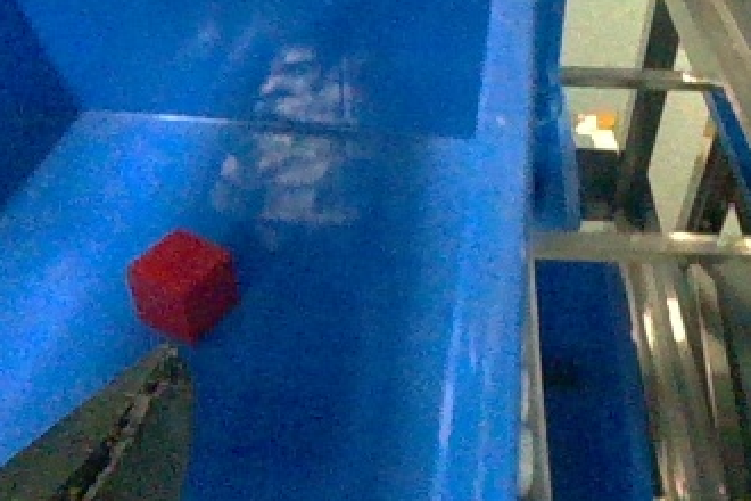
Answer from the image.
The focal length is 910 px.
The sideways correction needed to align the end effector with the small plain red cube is 15.6 cm left.
